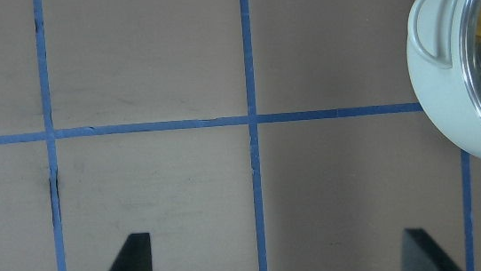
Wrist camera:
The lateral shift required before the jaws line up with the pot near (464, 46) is 0.17 meters to the right.
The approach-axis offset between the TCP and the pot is 0.18 meters.
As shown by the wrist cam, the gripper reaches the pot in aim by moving up.
